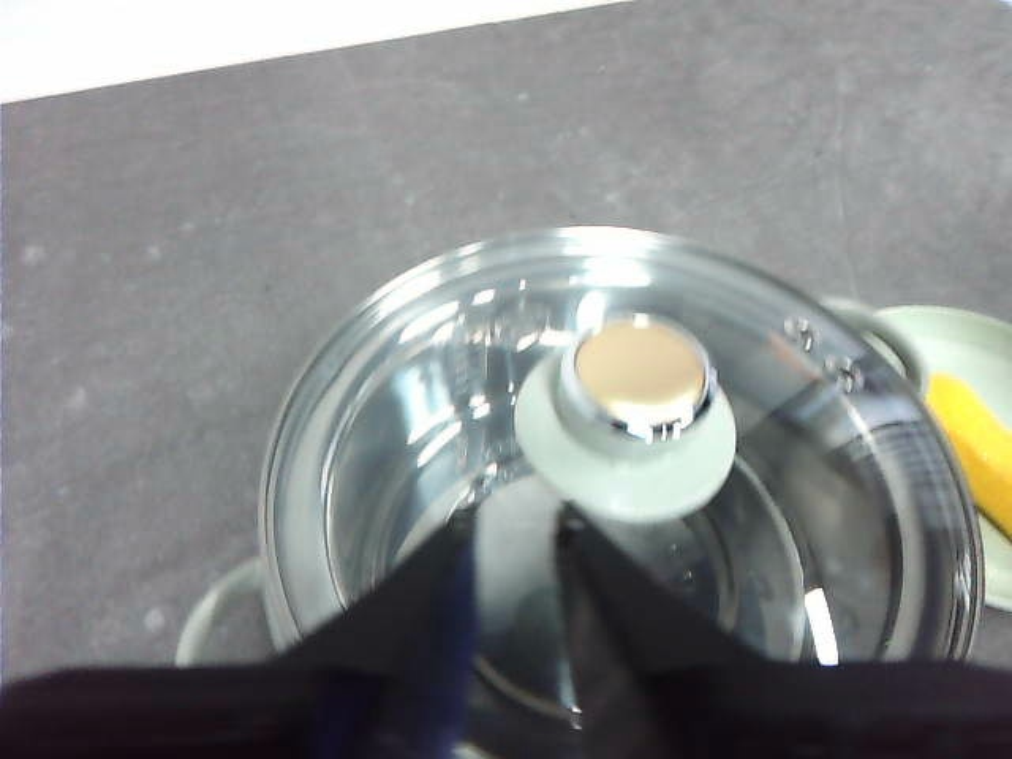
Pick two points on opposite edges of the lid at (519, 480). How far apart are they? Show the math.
True size ~ 24.2 cm
Edges: (263, 521), (926, 415)
Apparent size = sqrt((926 - 263)**2 + (521 - 415)**2) = 671 px
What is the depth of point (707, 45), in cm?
72.1
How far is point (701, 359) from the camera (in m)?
0.21
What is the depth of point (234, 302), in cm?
47.9
